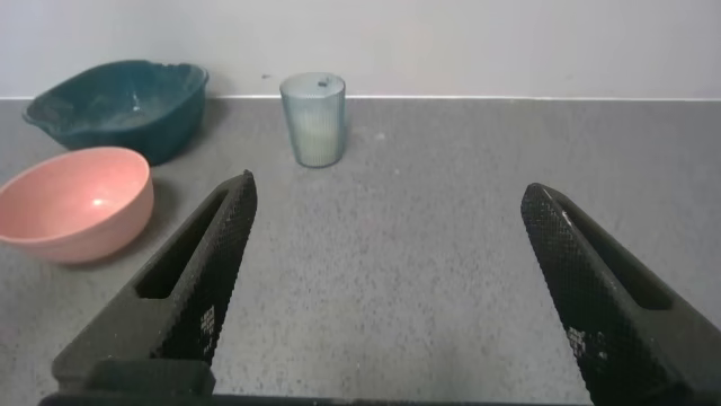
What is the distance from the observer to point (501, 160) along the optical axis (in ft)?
1.757

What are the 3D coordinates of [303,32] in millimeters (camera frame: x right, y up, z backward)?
(-91, 292, -609)

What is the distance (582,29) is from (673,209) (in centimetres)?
33.2

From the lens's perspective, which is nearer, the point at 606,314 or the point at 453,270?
the point at 606,314

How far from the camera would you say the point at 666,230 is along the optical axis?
1.412 ft

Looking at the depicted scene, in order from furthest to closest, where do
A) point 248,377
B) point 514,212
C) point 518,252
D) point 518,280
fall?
1. point 514,212
2. point 518,252
3. point 518,280
4. point 248,377

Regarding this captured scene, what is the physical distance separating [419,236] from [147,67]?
1.712 ft

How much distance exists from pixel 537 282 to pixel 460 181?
174 millimetres

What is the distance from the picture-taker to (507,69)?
648 millimetres

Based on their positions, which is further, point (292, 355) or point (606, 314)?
point (292, 355)

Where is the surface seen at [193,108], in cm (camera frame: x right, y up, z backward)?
(-23.9, 14.2, -52.8)

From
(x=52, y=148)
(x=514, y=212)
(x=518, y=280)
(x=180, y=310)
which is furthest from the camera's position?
(x=52, y=148)

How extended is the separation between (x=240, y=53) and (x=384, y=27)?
0.252 metres

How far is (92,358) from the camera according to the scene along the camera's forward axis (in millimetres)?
64

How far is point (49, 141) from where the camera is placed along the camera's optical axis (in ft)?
1.853

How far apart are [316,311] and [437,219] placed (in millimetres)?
186

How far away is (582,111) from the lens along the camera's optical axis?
2.119 ft

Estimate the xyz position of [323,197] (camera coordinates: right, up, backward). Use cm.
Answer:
(-4.4, 1.2, -47.3)

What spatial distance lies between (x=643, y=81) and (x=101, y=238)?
869 millimetres

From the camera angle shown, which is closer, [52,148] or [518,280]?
[518,280]

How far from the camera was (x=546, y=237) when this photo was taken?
0.357 ft

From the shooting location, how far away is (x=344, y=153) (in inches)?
21.60

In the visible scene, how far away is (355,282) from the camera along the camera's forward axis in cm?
37.7
